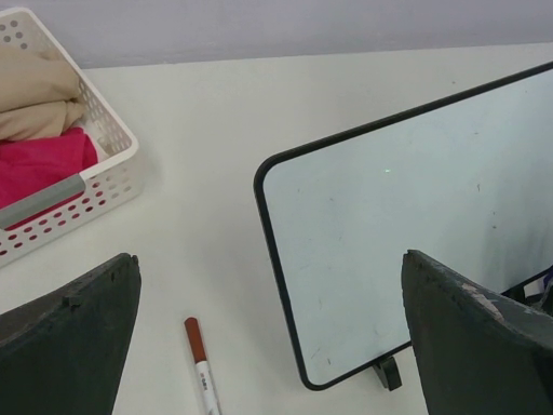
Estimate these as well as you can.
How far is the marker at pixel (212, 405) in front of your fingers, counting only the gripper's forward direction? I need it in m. 0.038 metres
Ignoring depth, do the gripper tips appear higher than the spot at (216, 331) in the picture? yes
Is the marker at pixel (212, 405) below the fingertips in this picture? yes
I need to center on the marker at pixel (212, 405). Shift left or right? left
